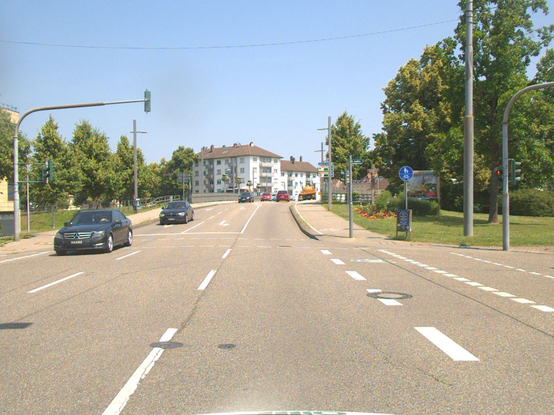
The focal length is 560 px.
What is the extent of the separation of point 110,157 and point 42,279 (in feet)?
121

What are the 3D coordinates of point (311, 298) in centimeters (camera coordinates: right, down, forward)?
(59, 147, 951)

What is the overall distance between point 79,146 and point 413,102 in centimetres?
3152

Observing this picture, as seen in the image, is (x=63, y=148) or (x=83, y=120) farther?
(x=83, y=120)

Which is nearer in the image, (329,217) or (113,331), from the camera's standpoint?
(113,331)

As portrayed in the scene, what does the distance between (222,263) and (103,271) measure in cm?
318

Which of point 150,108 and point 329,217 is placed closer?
point 150,108

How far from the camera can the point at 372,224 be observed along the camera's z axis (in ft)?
104

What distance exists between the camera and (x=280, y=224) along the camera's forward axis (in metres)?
35.8

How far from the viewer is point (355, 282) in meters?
11.5

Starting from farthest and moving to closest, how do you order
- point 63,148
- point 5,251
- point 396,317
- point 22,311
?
point 63,148, point 5,251, point 22,311, point 396,317

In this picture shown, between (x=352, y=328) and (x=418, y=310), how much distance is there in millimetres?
1589

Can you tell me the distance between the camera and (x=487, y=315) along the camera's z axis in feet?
26.4

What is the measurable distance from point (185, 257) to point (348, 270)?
540 cm

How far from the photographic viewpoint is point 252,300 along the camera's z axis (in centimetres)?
926

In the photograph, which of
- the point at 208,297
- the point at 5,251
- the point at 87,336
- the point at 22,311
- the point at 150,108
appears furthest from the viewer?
the point at 150,108

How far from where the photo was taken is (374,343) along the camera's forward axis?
6.49 m

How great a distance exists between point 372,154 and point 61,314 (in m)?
52.3

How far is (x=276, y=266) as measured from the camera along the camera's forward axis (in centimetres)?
1427

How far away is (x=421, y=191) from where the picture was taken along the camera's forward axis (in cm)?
4554

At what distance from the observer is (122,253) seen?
1897 centimetres

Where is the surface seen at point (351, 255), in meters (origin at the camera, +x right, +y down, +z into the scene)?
(2.36, 1.45, 17.76)

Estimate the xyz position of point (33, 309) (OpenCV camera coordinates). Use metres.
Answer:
(-3.78, 1.50, 8.64)
